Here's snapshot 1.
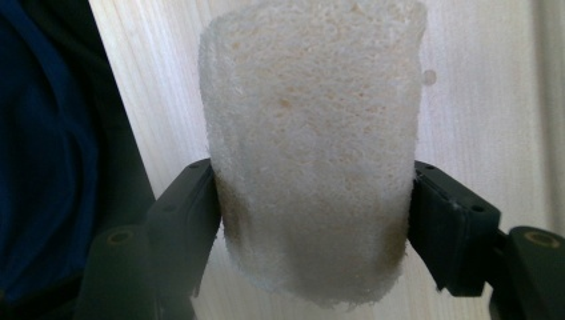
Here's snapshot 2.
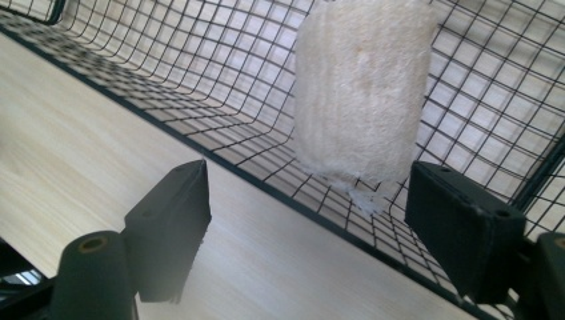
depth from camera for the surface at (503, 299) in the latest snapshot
0.068 m
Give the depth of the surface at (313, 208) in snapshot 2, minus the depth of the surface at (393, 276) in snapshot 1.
0.034 m
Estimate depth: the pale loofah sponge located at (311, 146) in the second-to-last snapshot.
0.067 m
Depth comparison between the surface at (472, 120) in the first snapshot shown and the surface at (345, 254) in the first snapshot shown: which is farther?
the surface at (472, 120) in the first snapshot shown
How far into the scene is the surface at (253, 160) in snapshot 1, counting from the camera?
0.071 m
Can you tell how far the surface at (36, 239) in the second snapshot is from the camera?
0.271 m
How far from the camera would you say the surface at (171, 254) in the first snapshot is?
0.068 m
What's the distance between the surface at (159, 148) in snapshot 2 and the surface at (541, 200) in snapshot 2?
0.249 m
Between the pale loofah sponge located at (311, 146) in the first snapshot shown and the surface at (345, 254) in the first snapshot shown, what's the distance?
0.031 m
